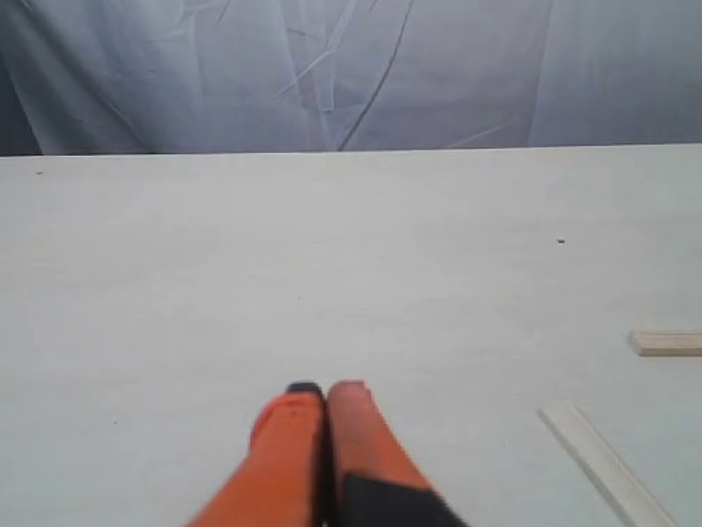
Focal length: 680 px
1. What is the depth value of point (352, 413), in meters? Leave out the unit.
0.103
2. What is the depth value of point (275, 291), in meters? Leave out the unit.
0.473
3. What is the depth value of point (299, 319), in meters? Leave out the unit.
0.448
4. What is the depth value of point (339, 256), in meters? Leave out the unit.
0.517
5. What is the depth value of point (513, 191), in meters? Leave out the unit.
0.632
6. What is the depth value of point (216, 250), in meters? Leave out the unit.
0.517
